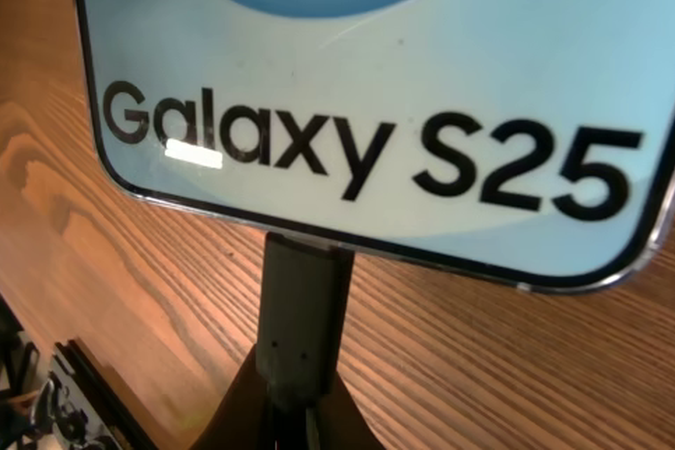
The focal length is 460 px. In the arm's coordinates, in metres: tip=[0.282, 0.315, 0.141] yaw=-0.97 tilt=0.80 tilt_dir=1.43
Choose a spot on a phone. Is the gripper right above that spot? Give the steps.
Phone: pixel (428, 105)
Spot straight below the gripper: (482, 292)
Gap right in the picture ≈ 0.044 m, after correcting for the viewing angle (in raw pixels, the point is left of the landing spot)
Gap up in the picture ≈ 0.039 m
Picture right, in the arm's axes = (cos(yaw), sin(yaw)) = (cos(-0.97), sin(-0.97)) = (0.565, -0.825)
Picture up, in the arm's axes = (-sin(yaw), cos(yaw)) = (0.825, 0.565)
Move = gap right * picture right + gap up * picture up = 0.044 * (0.565, -0.825) + 0.039 * (0.825, 0.565) = (0.057, -0.014) m
Goal = tip + move = (0.282, 0.315) + (0.057, -0.014) = (0.339, 0.301) m
Length of the move = sqrt(0.057^2 + (-0.014)^2) = 0.059 m
Lined up (within 0.02 m)? 0.059 >= 0.02, so no
